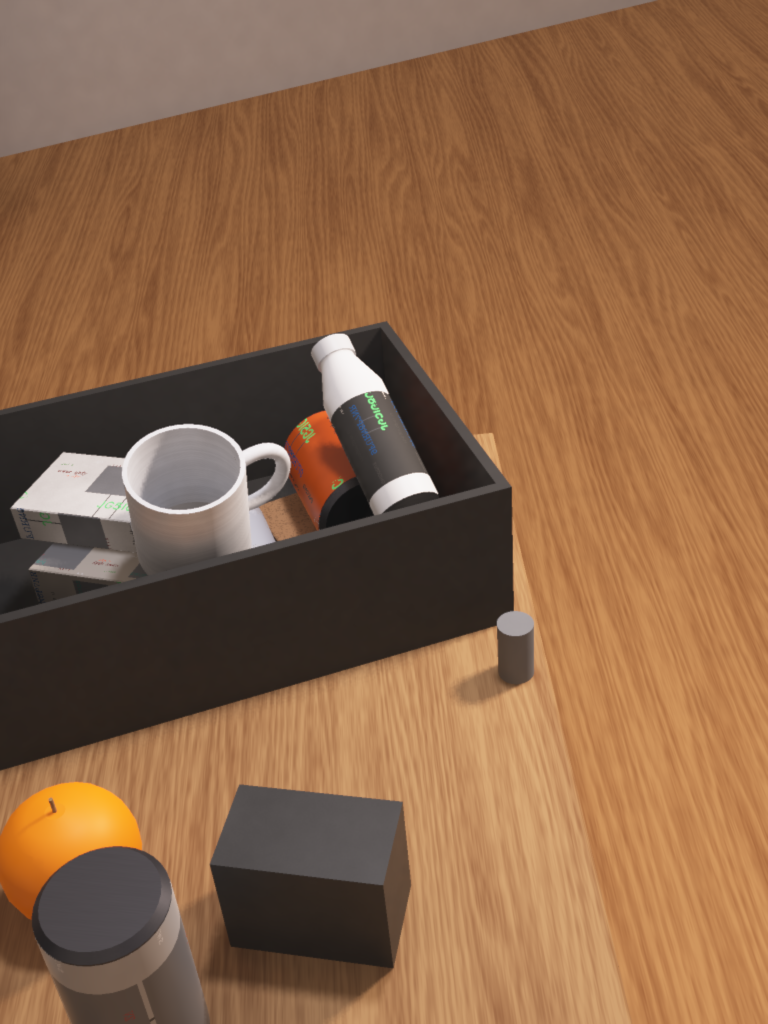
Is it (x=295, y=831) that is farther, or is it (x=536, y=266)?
(x=536, y=266)

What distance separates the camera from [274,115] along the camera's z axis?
12.051ft

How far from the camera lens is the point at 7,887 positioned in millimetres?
680

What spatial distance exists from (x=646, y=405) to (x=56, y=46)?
218.9 centimetres

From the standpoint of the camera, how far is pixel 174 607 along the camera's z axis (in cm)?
78.5

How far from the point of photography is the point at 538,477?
2.09m

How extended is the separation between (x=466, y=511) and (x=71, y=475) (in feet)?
0.97

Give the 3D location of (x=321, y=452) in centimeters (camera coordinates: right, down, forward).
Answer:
(-4.7, -4.4, 91.5)

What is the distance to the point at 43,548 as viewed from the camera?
39.42 inches

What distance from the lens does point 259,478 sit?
1.06 m

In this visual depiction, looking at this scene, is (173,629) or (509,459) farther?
(509,459)

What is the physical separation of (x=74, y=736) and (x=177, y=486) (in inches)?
7.15

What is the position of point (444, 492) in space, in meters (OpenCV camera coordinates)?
(0.047, -0.015, 0.955)

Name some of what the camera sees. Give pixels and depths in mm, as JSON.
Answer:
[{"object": "can", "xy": [117, 941], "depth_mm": 559}, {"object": "cylinder", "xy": [515, 647], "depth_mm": 820}]

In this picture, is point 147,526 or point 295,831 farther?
point 147,526

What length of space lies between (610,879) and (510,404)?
1054 millimetres

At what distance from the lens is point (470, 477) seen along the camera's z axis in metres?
0.88

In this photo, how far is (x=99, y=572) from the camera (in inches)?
33.16
